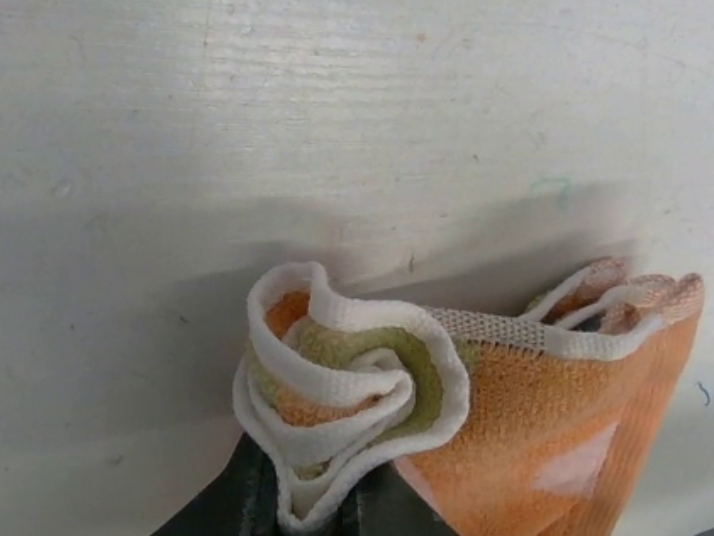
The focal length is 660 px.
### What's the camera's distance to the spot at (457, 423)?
116 mm

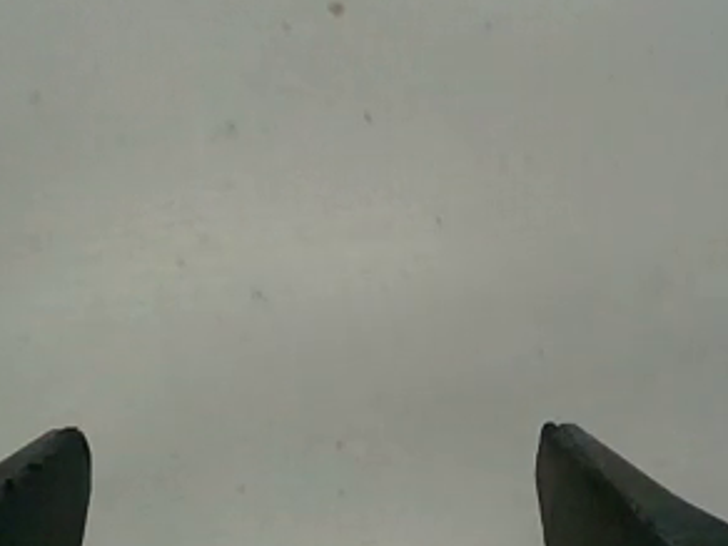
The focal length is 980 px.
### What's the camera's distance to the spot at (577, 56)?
443 mm

